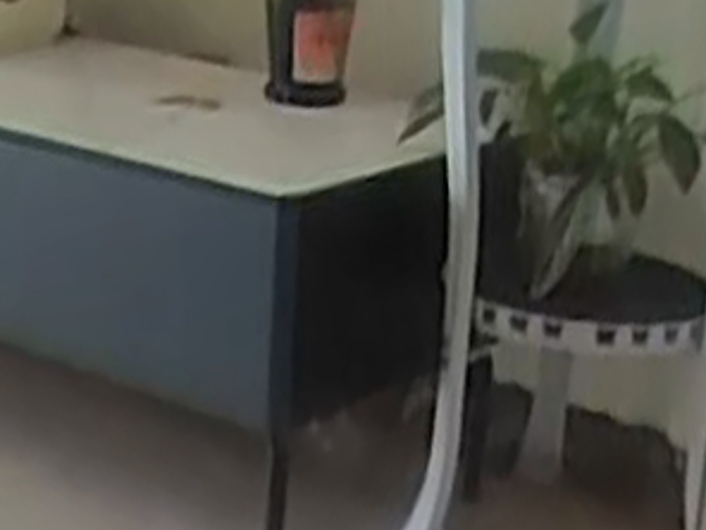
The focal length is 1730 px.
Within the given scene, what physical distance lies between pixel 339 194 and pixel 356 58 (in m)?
0.41

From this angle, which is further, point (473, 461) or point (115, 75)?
point (115, 75)

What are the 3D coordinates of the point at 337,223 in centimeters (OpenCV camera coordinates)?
(-1.4, -3.7, 155.0)

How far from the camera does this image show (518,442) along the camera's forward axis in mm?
1929

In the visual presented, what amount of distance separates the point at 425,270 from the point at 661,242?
8.79 inches

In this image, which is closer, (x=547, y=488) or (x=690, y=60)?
(x=690, y=60)

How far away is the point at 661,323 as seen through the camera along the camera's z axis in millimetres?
1584

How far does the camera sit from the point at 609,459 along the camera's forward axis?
191.9 centimetres

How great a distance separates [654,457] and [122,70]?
0.78 m

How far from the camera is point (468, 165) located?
1644mm

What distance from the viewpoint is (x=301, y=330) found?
1592mm

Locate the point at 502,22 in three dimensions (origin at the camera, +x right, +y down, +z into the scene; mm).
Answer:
(139, -225, 1616)

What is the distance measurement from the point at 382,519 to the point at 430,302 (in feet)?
1.26

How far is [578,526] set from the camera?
1868mm

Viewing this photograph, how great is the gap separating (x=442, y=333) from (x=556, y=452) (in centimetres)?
31.3

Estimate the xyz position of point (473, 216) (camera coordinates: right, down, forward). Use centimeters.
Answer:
(11.4, -4.7, 165.5)

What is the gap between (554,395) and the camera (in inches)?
72.81

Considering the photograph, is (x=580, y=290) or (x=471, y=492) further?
(x=471, y=492)

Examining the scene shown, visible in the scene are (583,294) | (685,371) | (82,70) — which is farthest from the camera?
(82,70)

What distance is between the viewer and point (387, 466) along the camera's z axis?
1957 millimetres

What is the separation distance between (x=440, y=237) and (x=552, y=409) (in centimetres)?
32.0

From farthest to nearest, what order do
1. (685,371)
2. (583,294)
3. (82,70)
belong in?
(82,70), (685,371), (583,294)

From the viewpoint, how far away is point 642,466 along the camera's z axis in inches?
75.53
